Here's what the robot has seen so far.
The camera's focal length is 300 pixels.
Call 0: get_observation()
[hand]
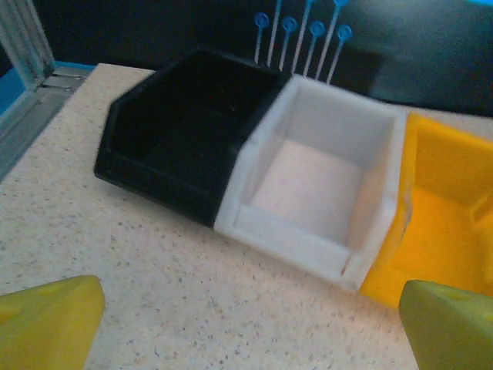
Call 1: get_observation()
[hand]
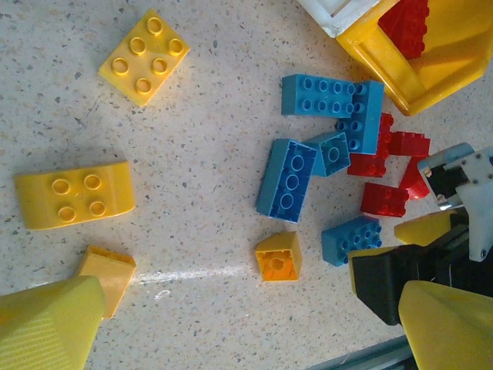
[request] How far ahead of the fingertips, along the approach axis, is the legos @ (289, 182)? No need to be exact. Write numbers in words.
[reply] one hundred fifty-six millimetres
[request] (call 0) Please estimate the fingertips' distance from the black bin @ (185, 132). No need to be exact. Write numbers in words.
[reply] two hundred eighty-seven millimetres
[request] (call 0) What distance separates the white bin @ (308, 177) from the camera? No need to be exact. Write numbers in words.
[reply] three hundred twenty-five millimetres
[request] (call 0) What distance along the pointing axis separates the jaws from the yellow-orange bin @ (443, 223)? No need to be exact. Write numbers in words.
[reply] one hundred eighty-eight millimetres
